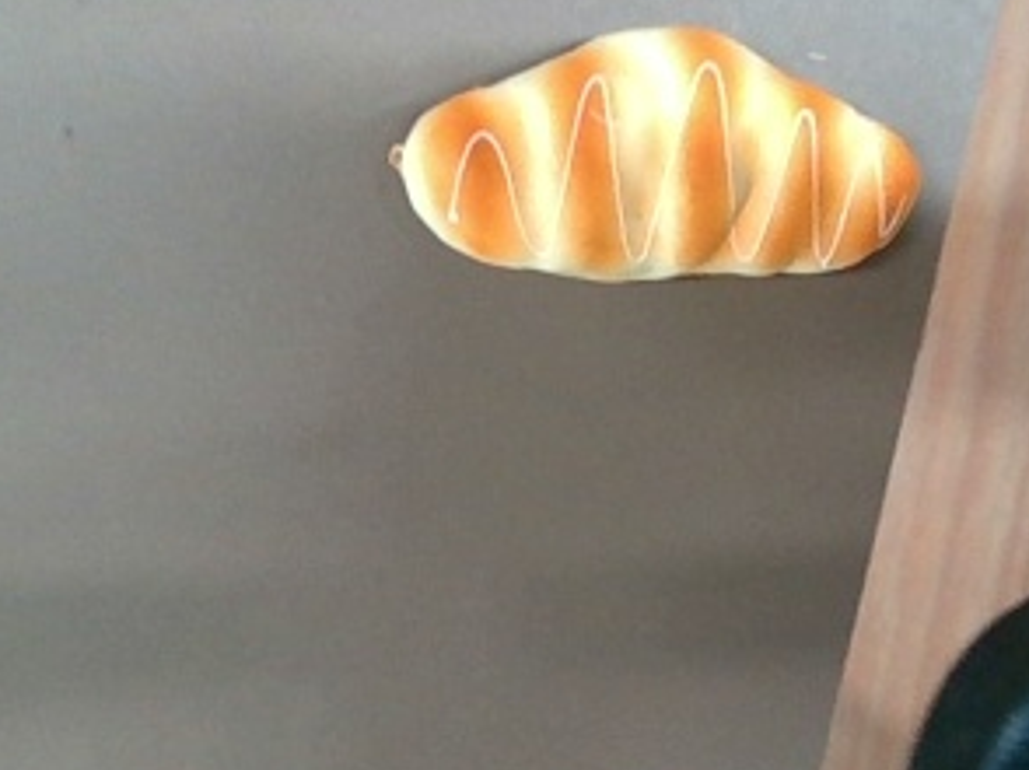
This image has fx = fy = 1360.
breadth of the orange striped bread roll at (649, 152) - 6.1 centimetres
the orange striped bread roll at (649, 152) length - 13.3 centimetres
